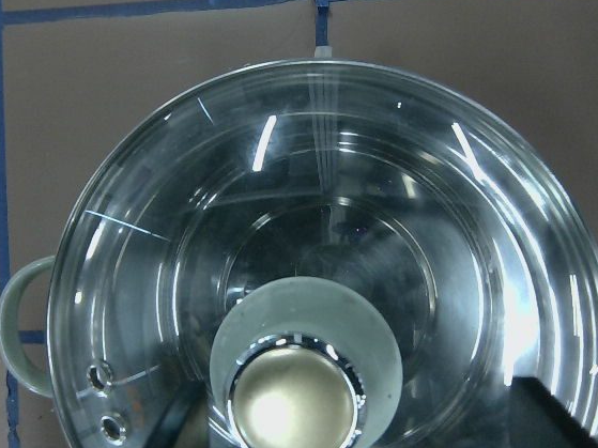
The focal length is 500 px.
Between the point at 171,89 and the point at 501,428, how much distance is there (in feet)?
0.97

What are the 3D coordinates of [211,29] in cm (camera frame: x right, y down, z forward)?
(-6.2, -13.8, 35.1)

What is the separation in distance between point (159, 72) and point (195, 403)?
282 millimetres

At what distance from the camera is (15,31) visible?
0.37 m

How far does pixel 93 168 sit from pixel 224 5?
0.15 m

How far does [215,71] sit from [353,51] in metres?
0.10

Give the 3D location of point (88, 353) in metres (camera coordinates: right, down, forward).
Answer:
(-0.098, 0.060, 0.236)

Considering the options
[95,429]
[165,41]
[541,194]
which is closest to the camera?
[541,194]

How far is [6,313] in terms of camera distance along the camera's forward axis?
25.0 cm

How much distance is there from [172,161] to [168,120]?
0.02 meters

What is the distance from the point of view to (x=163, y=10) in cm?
35.5

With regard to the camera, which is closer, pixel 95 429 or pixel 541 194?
pixel 541 194

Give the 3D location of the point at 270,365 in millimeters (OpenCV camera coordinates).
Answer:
(-9, 43, 154)

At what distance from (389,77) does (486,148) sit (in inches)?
1.98

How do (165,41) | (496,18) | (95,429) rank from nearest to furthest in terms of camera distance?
(95,429)
(496,18)
(165,41)

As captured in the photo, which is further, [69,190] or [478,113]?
[69,190]

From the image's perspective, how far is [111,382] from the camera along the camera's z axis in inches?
9.40

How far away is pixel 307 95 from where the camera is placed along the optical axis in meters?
0.22

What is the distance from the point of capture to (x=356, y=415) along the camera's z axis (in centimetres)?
15.2

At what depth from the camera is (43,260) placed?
0.25 m

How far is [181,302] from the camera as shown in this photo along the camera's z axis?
0.842 ft

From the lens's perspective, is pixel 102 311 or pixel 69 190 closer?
pixel 102 311

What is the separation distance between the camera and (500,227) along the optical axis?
0.709ft
